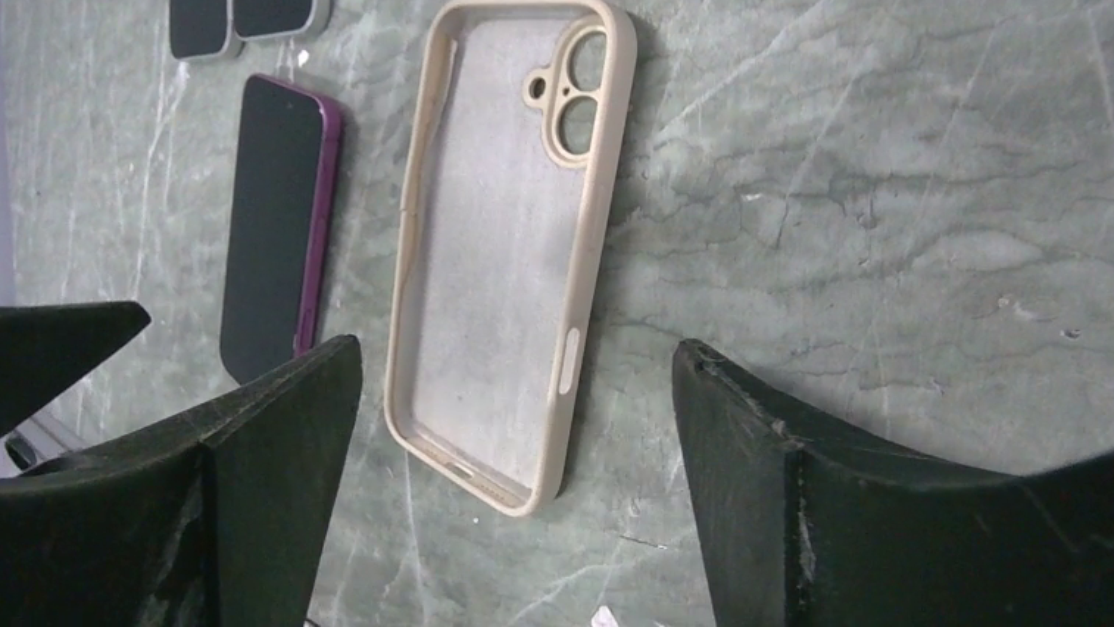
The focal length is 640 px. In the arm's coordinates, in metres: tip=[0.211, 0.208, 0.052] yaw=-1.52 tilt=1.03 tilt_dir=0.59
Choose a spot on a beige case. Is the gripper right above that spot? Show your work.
Beige case: pixel (505, 200)
Spot straight below the gripper: (616, 332)
Gap right in the picture ≈ -0.038 m
Gap up in the picture ≈ 0.038 m
Picture right, in the arm's axes = (cos(yaw), sin(yaw)) = (cos(-1.52), sin(-1.52)) = (0.051, -0.999)
Picture up, in the arm's axes = (-sin(yaw), cos(yaw)) = (0.999, 0.051)
Move = gap right · picture right + gap up · picture up = -0.038 · (0.051, -0.999) + 0.038 · (0.999, 0.051) = (0.036, 0.040) m
Target = tip + move = (0.211, 0.208) + (0.036, 0.040) = (0.247, 0.248) m
Distance to move = √(0.036² + 0.040²) = 0.054 m
Lined up (within 0.02 m)? 0.054 ≥ 0.02, so no
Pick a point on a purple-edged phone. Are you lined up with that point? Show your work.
Purple-edged phone: pixel (289, 118)
Spot straight below the gripper: (616, 332)
Gap right in the picture ≈ -0.153 m
Gap up in the picture ≈ 0.077 m
Picture right, in the arm's axes = (cos(yaw), sin(yaw)) = (cos(-1.52), sin(-1.52)) = (0.051, -0.999)
Picture up, in the arm's axes = (-sin(yaw), cos(yaw)) = (0.999, 0.051)
Move = gap right · picture right + gap up · picture up = -0.153 · (0.051, -0.999) + 0.077 · (0.999, 0.051) = (0.069, 0.157) m
Target = tip + move = (0.211, 0.208) + (0.069, 0.157) = (0.280, 0.365) m
Distance to move = √(0.069² + 0.157²) = 0.171 m
Lined up (within 0.02 m)? 0.171 ≥ 0.02, so no
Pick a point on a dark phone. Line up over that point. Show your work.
Dark phone: pixel (202, 39)
Spot straight below the gripper: (616, 332)
Gap right in the picture ≈ -0.234 m
Gap up in the picture ≈ 0.126 m
Picture right, in the arm's axes = (cos(yaw), sin(yaw)) = (cos(-1.52), sin(-1.52)) = (0.051, -0.999)
Picture up, in the arm's axes = (-sin(yaw), cos(yaw)) = (0.999, 0.051)
Move = gap right · picture right + gap up · picture up = -0.234 · (0.051, -0.999) + 0.126 · (0.999, 0.051) = (0.114, 0.240) m
Target = tip + move = (0.211, 0.208) + (0.114, 0.240) = (0.325, 0.448) m
Distance to move = √(0.114² + 0.240²) = 0.266 m
Lined up to begin with (within 0.02 m)? 0.266 ≥ 0.02, so no
